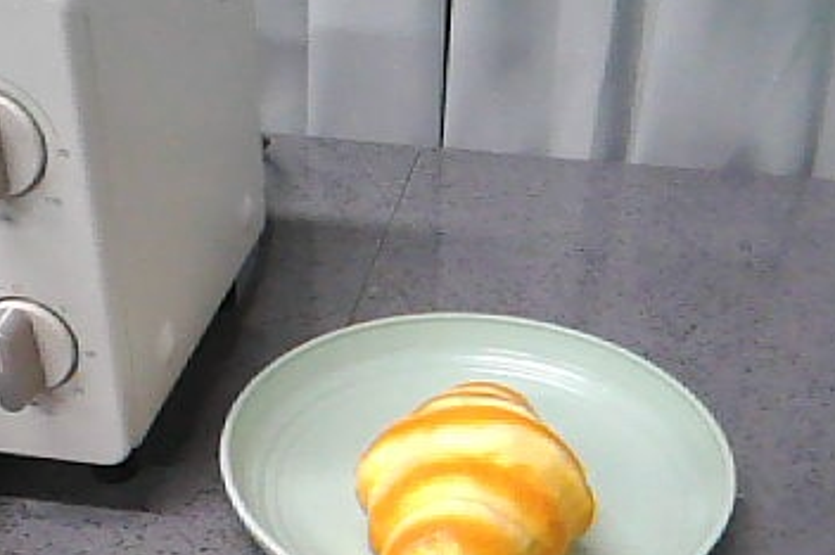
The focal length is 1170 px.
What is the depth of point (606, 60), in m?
0.719
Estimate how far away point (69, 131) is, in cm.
36.0
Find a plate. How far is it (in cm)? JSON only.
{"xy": [302, 423], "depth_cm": 48.6}
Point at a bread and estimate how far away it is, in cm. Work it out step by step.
Pixel: (470, 487)
Edge pixels: (373, 546), (568, 449)
Size in pixels = √((568 − 373)² + (546 − 449)²) = 218 px
Actual size ≈ 7.4 cm
Distance = focal length × actual size ÷ size in pixels = 1170 × 7.4 ÷ 218 = 39.7 cm
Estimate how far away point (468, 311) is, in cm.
59.1
